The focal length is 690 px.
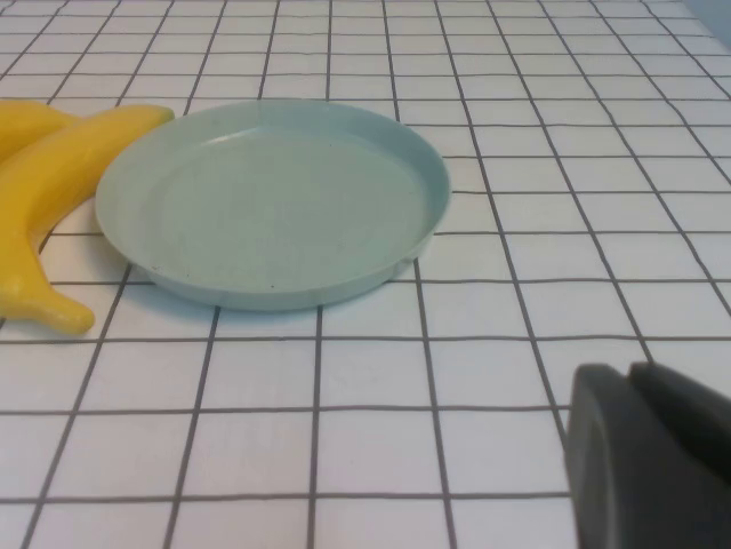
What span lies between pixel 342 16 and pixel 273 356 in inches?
17.15

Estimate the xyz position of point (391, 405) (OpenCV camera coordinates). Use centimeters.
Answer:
(1.1, 4.8, 28.5)

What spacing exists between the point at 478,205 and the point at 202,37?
0.326 m

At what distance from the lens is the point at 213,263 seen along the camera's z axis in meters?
0.349

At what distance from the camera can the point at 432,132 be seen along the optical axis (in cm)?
47.1

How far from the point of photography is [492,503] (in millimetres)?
251

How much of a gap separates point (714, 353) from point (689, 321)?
0.070ft

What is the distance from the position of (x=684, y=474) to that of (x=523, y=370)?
22.5 centimetres

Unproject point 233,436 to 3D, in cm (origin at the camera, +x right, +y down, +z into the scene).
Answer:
(-5.1, 5.7, 27.2)

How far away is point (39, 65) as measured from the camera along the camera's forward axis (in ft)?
1.784

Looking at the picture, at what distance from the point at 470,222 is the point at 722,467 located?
30.9cm

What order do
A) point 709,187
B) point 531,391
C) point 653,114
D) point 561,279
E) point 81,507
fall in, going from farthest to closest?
point 653,114, point 709,187, point 561,279, point 531,391, point 81,507

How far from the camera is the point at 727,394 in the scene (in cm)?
29.6

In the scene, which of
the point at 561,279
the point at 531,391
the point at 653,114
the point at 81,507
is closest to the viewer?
the point at 81,507

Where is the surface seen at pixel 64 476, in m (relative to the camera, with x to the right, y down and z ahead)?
(-0.110, 0.069, 0.257)

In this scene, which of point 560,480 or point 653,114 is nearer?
point 560,480

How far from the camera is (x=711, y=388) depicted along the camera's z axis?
0.975 feet

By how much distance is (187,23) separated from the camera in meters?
0.621

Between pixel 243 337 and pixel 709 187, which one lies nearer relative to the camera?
pixel 243 337

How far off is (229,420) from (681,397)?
0.676ft

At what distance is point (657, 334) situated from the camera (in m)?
0.321

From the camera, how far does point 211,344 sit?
0.310m

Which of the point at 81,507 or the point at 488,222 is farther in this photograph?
the point at 488,222
